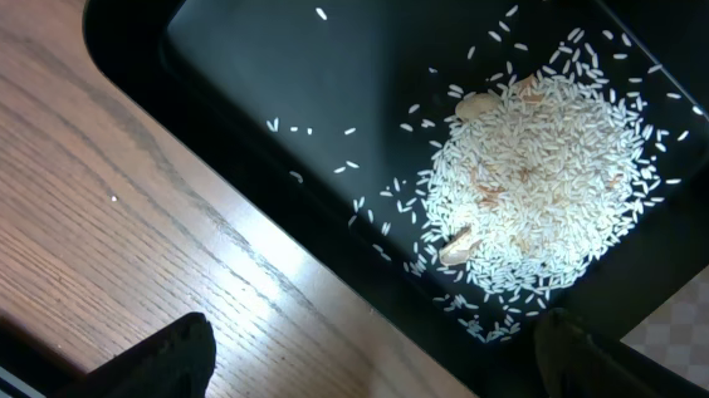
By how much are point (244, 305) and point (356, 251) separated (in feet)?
0.25

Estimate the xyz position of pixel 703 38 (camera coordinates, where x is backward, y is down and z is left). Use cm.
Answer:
(-16.3, -6.8, -14.8)

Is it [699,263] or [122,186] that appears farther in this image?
[122,186]

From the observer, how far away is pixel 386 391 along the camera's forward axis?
0.25 m

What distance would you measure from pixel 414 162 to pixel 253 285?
11.5 centimetres

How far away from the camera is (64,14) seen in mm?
210

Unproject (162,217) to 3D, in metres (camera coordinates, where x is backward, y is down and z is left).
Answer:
(-0.231, 0.010, 0.107)

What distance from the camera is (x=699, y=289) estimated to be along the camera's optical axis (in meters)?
0.21

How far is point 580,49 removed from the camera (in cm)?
19.2

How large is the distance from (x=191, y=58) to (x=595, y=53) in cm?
20.0

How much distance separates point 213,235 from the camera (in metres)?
0.23

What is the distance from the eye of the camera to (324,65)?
0.20m

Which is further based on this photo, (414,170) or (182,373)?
(414,170)

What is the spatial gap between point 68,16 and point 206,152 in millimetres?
111

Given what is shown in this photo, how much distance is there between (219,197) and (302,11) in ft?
0.35

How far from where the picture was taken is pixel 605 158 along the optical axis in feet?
0.66

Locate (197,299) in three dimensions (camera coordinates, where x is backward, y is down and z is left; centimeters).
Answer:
(-24.2, 5.8, 9.1)

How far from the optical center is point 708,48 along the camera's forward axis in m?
0.17

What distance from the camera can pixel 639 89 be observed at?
194 millimetres

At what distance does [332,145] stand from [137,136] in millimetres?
106

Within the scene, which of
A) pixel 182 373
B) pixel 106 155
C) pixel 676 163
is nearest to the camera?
pixel 182 373

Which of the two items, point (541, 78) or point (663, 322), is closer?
point (541, 78)

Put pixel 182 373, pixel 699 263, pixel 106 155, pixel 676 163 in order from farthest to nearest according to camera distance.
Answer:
pixel 106 155 > pixel 676 163 > pixel 699 263 > pixel 182 373
